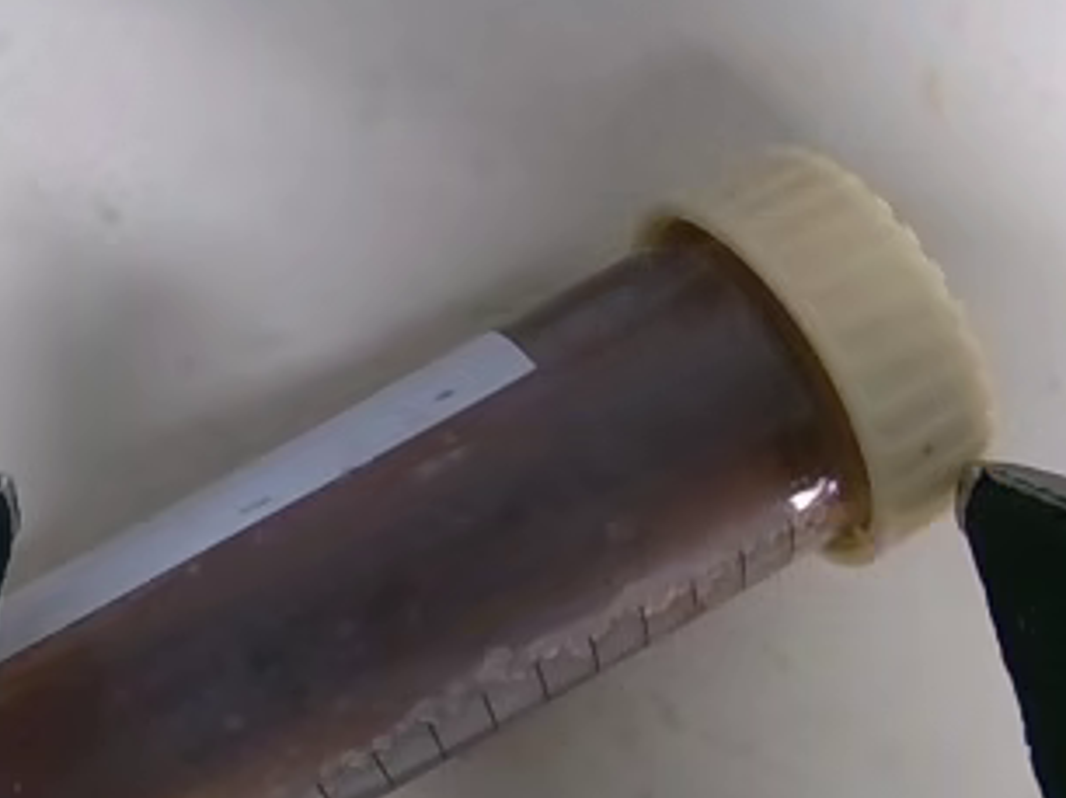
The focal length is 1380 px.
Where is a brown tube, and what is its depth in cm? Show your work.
Position in the image: (656, 447)
Opposite edges: (311, 493), (451, 754)
Apparent size = √((451 - 311)² + (754 - 493)²) = 296 px
Real size ≈ 2.3 cm
Depth = focal length × real size / apparent size = 1380 × 2.3 / 296 = 10.7 cm
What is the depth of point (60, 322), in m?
0.123
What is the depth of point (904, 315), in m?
0.103
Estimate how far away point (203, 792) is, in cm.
9.8
